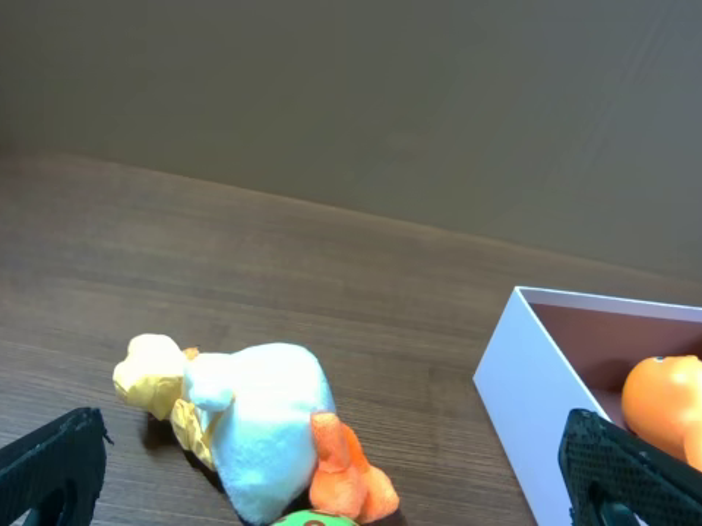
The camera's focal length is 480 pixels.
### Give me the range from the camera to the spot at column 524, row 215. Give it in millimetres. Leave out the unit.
625

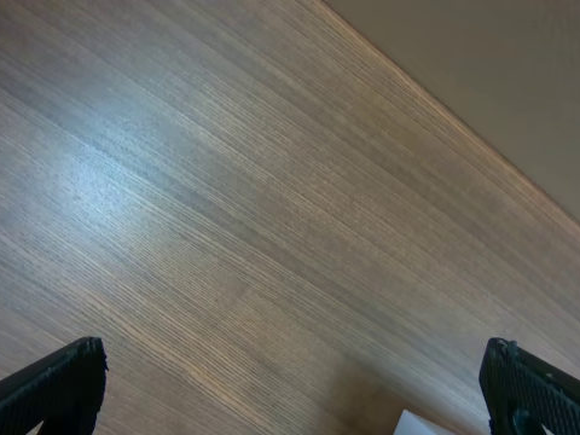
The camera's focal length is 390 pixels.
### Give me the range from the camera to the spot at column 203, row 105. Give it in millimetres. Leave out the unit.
384

